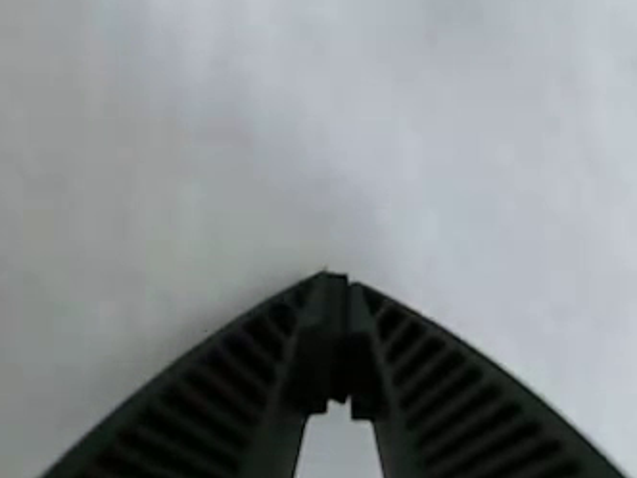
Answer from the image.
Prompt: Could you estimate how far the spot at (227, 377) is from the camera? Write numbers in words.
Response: One hundred nine millimetres

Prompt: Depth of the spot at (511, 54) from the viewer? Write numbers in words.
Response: One hundred sixteen millimetres

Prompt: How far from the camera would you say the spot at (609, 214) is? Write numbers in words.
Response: One hundred nineteen millimetres

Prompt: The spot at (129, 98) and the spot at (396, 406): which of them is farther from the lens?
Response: The spot at (129, 98)

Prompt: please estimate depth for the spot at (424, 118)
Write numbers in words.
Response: One hundred twenty millimetres

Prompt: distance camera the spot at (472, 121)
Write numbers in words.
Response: One hundred nineteen millimetres

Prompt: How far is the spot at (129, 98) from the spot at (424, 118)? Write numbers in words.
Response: Forty-two millimetres

